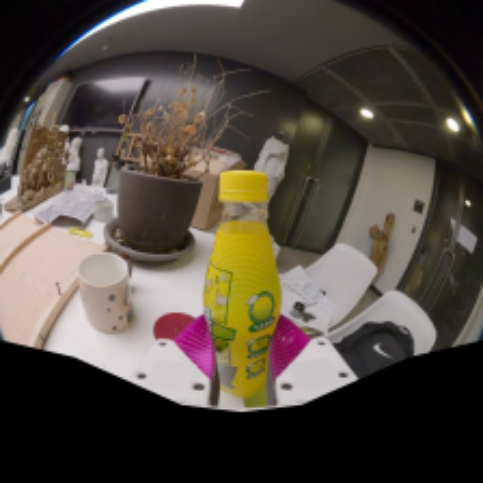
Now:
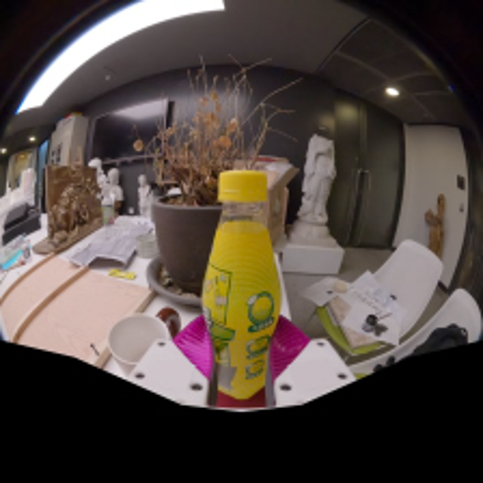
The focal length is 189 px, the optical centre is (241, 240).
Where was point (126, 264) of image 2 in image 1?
[84, 224]
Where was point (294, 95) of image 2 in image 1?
[264, 97]
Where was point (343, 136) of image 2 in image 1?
[301, 144]
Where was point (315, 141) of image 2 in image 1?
[272, 143]
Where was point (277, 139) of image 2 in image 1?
[233, 135]
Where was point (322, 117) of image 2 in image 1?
[285, 122]
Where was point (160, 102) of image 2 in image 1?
[138, 79]
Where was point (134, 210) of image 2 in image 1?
[87, 182]
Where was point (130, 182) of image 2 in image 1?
[89, 153]
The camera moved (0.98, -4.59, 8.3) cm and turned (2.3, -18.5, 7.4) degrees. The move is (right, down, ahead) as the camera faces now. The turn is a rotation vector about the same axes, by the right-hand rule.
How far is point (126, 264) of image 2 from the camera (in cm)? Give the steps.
Same point in image 1: (84, 224)
Lens distortion: too large to triangulate
Depth by eye ≈ 48.9 cm
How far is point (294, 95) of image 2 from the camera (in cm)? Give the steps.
Same point in image 1: (264, 97)
Lens distortion: too large to triangulate
Depth by eye ≈ 199.6 cm
